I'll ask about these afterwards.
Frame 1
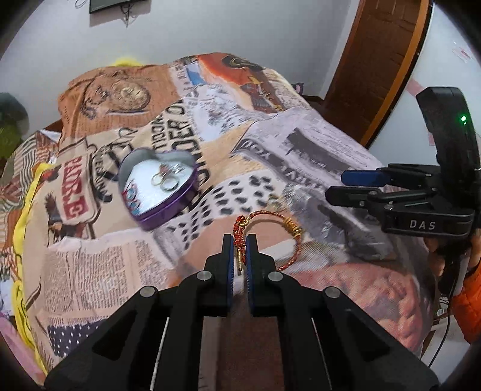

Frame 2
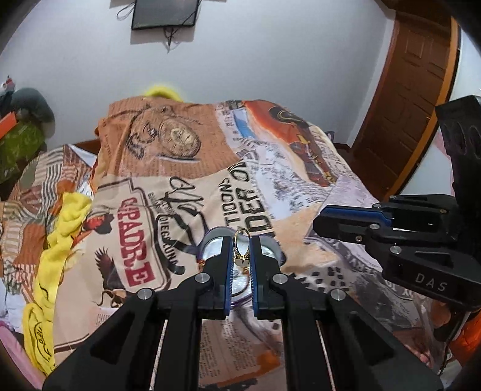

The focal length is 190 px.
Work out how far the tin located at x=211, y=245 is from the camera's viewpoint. Seen from the camera, the tin located at x=211, y=245 lies at a depth of 0.230 m.
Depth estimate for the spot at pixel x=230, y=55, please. The spot at pixel x=230, y=55 sits 1.016 m from the camera.
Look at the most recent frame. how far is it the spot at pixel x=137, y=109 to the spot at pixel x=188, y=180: The vector from the spot at pixel x=137, y=109 to the spot at pixel x=188, y=180 has a length of 0.253 m.
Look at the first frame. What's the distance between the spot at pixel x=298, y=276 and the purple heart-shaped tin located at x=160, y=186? The spot at pixel x=298, y=276 and the purple heart-shaped tin located at x=160, y=186 are 0.168 m apart.
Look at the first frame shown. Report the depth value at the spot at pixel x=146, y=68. The camera's distance to the spot at pixel x=146, y=68 comes out to 0.503 m.
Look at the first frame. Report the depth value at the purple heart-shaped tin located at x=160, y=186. Looking through the camera, the purple heart-shaped tin located at x=160, y=186 is about 0.196 m away.
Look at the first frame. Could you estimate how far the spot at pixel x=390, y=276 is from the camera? Seen from the camera, the spot at pixel x=390, y=276 lies at a depth of 0.110 m.
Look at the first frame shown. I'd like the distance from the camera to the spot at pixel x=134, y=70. The spot at pixel x=134, y=70 lies at roughly 0.456 m from the camera.
